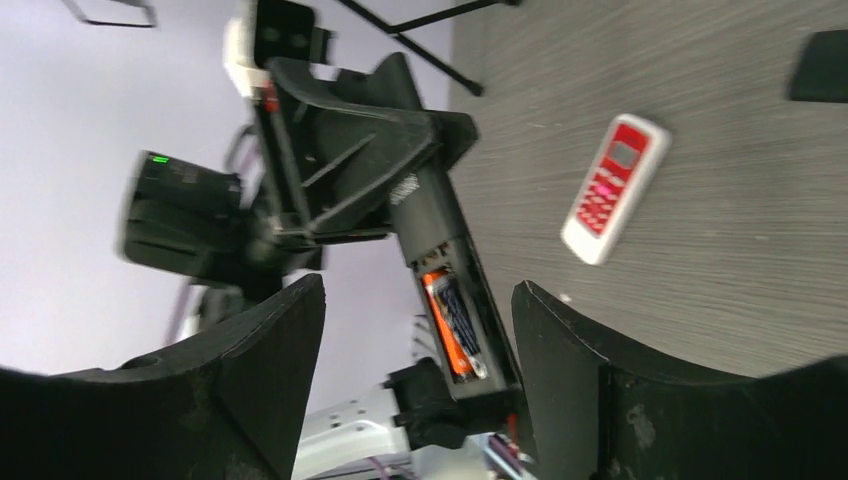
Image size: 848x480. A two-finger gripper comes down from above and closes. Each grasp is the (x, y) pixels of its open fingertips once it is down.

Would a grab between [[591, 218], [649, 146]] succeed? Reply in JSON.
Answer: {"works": false, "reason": "too_narrow"}

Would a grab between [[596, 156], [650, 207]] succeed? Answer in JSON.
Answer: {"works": true}

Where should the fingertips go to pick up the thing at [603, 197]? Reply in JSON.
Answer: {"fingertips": [[576, 191], [633, 243]]}

